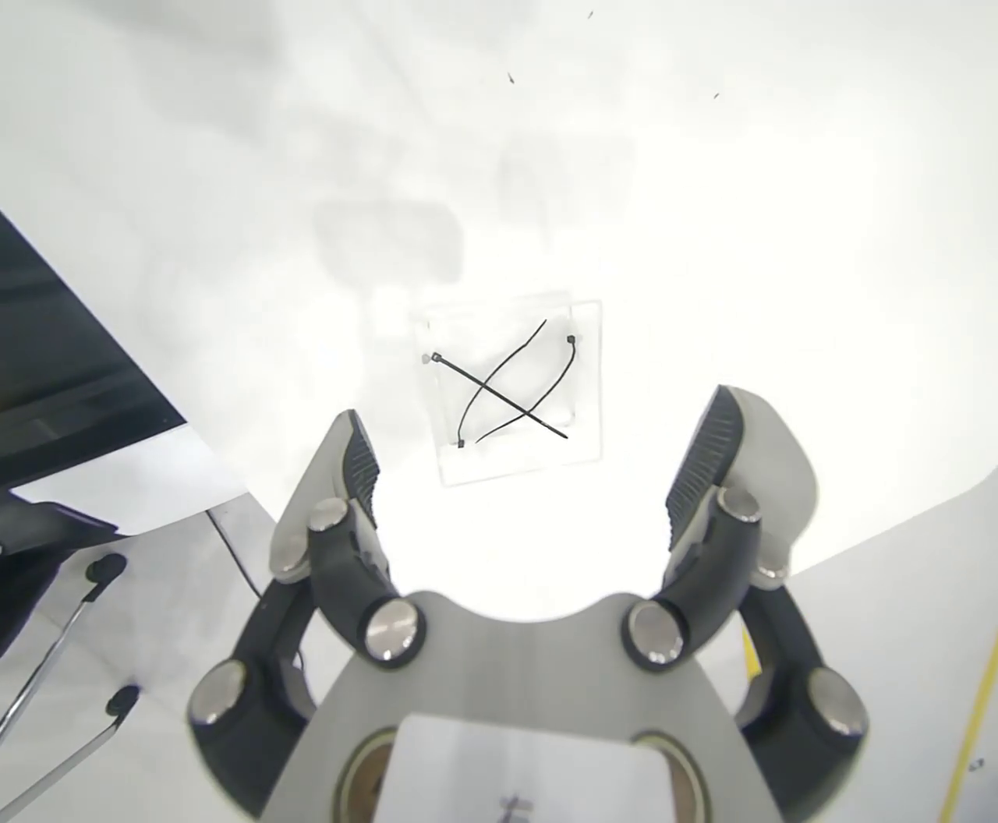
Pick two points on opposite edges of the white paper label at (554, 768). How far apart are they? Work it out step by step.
Physical size: about 3.6 cm
Opposite edges: (387, 768), (668, 768)
Size in pixels = 668 - 387 = 281 px
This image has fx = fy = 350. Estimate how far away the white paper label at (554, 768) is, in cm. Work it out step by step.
Distance from the camera = focal length * physical size / size in pixels = 350 * 3.6 / 281 = 4.5 cm
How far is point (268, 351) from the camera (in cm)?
18.9
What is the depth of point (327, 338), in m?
0.193
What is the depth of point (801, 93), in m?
0.194
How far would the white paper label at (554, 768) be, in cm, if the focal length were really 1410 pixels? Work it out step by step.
Distance from the camera = focal length * physical size / size in pixels = 1410 * 3.6 / 281 = 18.1 cm
